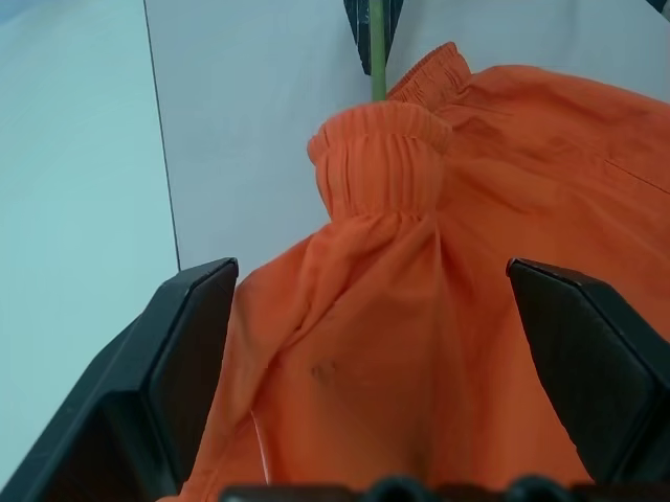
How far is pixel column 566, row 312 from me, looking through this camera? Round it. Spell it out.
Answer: eight centimetres
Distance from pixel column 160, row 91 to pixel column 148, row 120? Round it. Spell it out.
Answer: four centimetres
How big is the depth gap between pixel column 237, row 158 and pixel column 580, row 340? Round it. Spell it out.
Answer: twenty-six centimetres
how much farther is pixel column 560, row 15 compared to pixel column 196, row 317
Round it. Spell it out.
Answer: twenty-two centimetres
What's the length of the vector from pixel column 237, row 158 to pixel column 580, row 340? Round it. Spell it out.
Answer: thirty-one centimetres
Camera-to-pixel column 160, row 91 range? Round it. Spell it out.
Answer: forty-one centimetres
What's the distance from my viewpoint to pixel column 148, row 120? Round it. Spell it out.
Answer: thirty-nine centimetres
